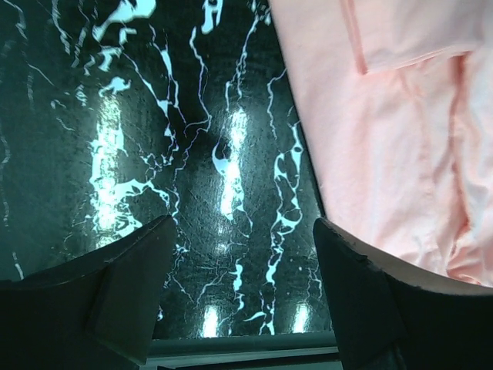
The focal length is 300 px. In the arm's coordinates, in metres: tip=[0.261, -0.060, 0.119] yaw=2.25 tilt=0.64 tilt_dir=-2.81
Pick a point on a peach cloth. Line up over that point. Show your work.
Peach cloth: pixel (390, 76)
Spot straight below the gripper: (213, 176)
Gap right in the picture ≈ 0.155 m
Gap up in the picture ≈ 0.084 m
Picture right, in the arm's axes = (cos(yaw), sin(yaw)) = (cos(2.25), sin(2.25)) = (-0.628, 0.778)
Picture up, in the arm's axes = (-sin(yaw), cos(yaw)) = (-0.778, -0.628)
Move = gap right · picture right + gap up · picture up = 0.155 · (-0.628, 0.778) + 0.084 · (-0.778, -0.628) = (-0.163, 0.068) m
Target = tip + move = (0.261, -0.060) + (-0.163, 0.068) = (0.098, 0.008) m
Distance to move = √((-0.163)² + 0.068²) = 0.177 m
Lined up to begin with (within 0.02 m)? 0.177 ≥ 0.02, so no
